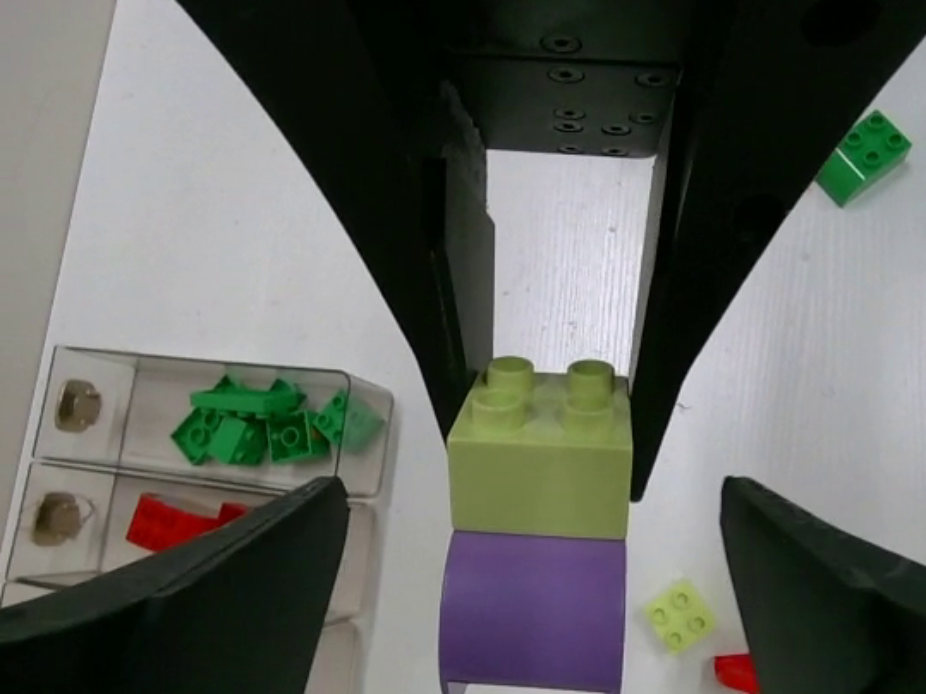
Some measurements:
Camera's view: is rightward or leftward the way to push the purple lego at pixel (533, 610) so it ends up touching the thin green lego at pixel (871, 150)?
Answer: rightward
After trading the spots of the thin green lego at pixel (871, 150) and the yellow-green lego at pixel (540, 444), which way would the yellow-green lego at pixel (540, 444) have moved in the picture, left or right?
Answer: right
Suppose a person claims the yellow-green lego at pixel (540, 444) is farther from the lens than the thin green lego at pixel (871, 150). Is that person right or wrong?
Answer: wrong
Of the statements the purple lego at pixel (533, 610) is nearer or the thin green lego at pixel (871, 150) is nearer, regarding closeness to the lens, which one holds?
Answer: the purple lego is nearer
